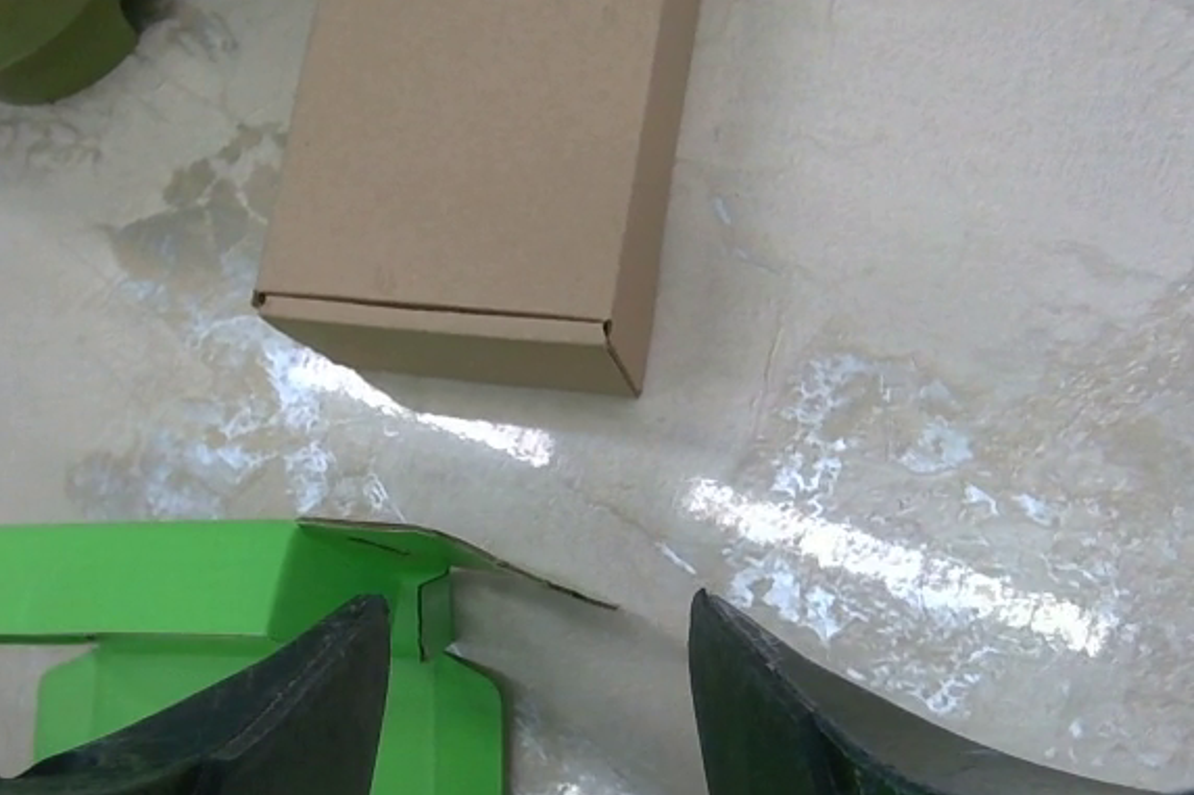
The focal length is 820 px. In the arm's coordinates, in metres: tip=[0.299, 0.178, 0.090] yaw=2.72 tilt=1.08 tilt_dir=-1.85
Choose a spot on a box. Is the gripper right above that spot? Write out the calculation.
Box: pixel (468, 222)
Spot straight below the gripper: (609, 628)
Gap right in the image ≈ -0.022 m
Gap up in the image ≈ 0.091 m
Image right, in the arm's axes = (cos(yaw), sin(yaw)) = (cos(2.72), sin(2.72)) = (-0.912, 0.409)
Image up, in the arm's axes = (-sin(yaw), cos(yaw)) = (-0.409, -0.912)
Move = gap right * image right + gap up * image up = -0.022 * (-0.912, 0.409) + 0.091 * (-0.409, -0.912) = (-0.017, -0.092) m
Goal = tip + move = (0.299, 0.178) + (-0.017, -0.092) = (0.282, 0.086) m
Distance to move = sqrt((-0.017)^2 + (-0.092)^2) = 0.094 m
Lined up (within 0.02 m)? 0.094 >= 0.02, so no
